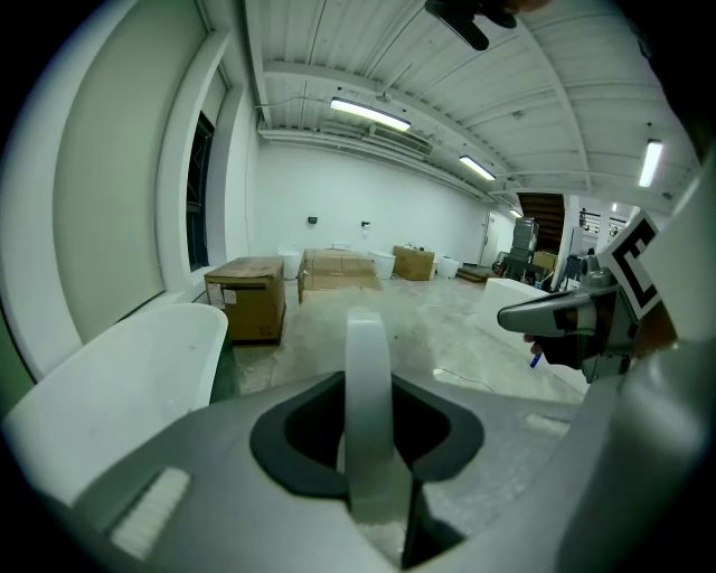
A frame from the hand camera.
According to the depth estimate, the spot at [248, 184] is 2.0 m from the camera.
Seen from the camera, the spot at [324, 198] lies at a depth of 2.9 m.
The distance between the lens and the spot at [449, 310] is 2.1 m.
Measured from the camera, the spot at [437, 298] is 2.5 m away.
